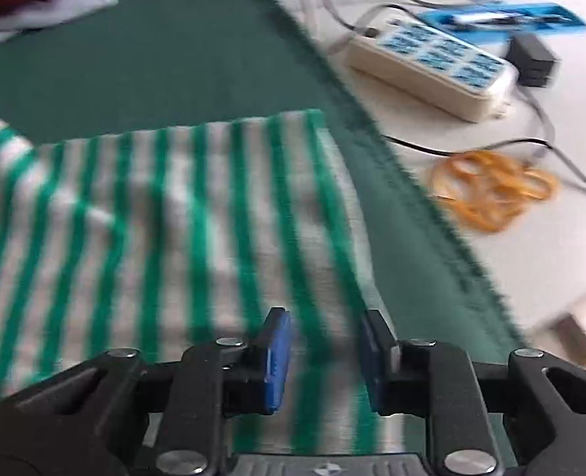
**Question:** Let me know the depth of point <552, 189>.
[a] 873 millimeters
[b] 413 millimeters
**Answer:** [b] 413 millimeters

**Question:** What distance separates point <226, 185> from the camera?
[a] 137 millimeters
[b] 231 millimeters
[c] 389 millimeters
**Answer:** [b] 231 millimeters

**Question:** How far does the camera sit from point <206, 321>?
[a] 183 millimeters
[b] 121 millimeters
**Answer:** [a] 183 millimeters

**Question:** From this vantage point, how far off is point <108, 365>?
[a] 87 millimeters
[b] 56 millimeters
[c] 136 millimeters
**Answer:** [a] 87 millimeters

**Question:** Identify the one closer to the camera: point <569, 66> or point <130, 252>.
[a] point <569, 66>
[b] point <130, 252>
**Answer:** [b] point <130, 252>

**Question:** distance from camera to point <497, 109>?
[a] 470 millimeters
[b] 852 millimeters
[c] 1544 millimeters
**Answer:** [a] 470 millimeters

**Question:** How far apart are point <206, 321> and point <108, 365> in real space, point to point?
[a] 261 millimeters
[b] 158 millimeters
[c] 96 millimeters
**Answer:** [c] 96 millimeters

